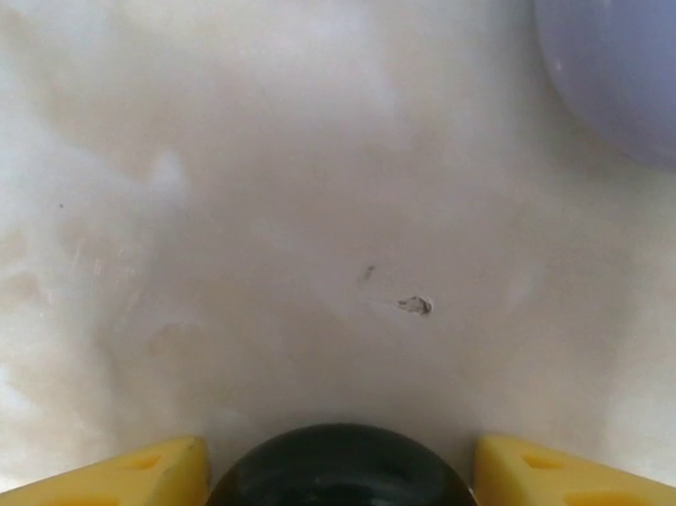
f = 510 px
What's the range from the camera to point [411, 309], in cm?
8.2
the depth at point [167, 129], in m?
0.075
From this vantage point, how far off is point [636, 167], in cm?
7.6
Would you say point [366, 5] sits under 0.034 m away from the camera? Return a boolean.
false
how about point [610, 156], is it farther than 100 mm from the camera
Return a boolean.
false
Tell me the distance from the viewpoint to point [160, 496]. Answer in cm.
6.9
